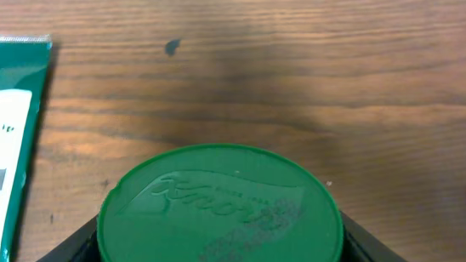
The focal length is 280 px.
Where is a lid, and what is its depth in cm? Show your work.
Position in the image: (220, 217)
Edge pixels: (99, 215), (339, 215)
Size in pixels = 339 - 99 = 240 px
Actual size: about 6.3 cm
Distance = focal length * actual size / size in pixels = 280 * 6.3 / 240 = 7.3 cm
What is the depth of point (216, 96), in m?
0.20
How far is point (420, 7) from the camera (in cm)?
24.0
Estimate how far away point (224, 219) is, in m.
0.07
